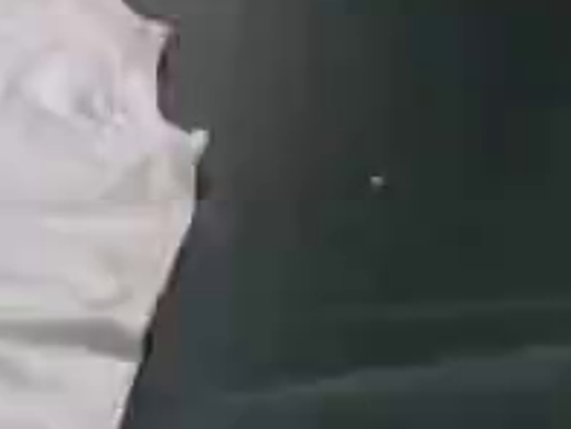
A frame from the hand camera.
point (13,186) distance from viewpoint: 39.3 centimeters.
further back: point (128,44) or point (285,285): Point (128,44).
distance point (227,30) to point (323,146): 14.5 centimeters.
